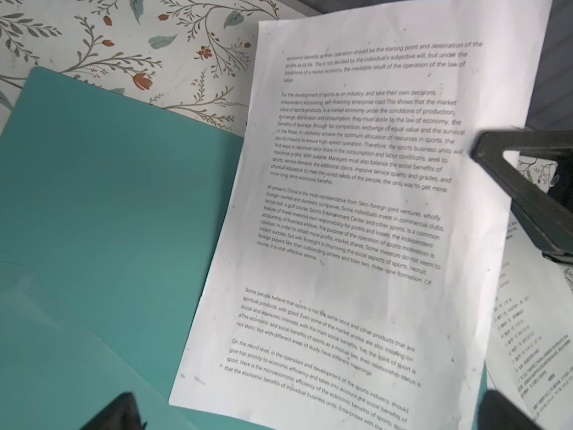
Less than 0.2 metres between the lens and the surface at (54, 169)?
No.

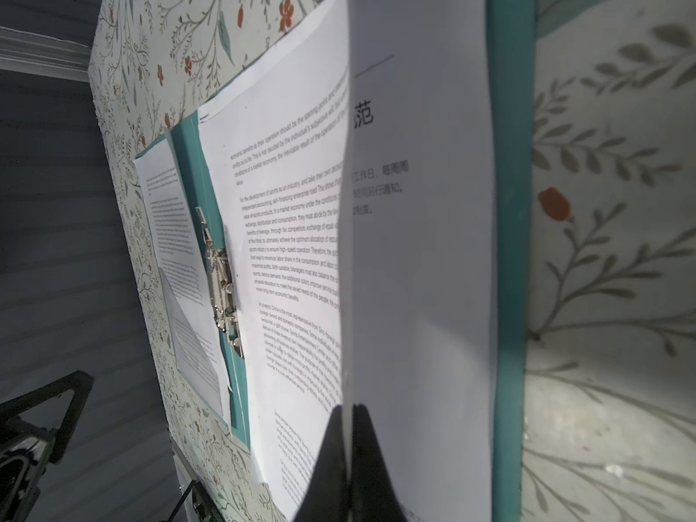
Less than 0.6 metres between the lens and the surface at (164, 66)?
Yes.

